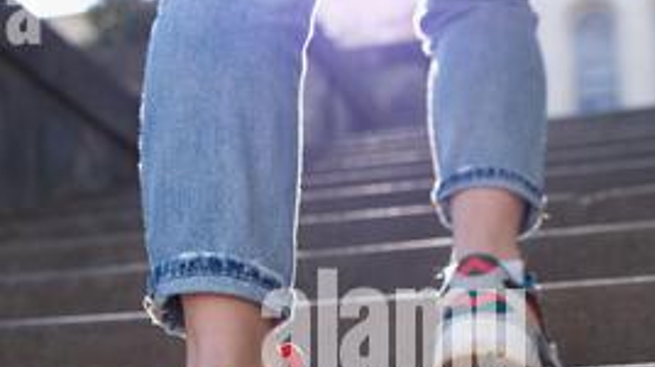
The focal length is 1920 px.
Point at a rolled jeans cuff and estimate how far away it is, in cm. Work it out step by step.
Location: (211, 282)
Edge pixels: (147, 289), (287, 285)
Size in the image = √((287 − 147)² + (289 − 285)²) = 140 px
Actual size ≈ 8.9 cm
Distance = focal length × actual size ÷ size in the image = 1920 × 8.9 ÷ 140 = 122.1 cm
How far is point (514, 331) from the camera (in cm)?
142.4
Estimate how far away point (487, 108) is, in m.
1.473
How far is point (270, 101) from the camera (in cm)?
125.4
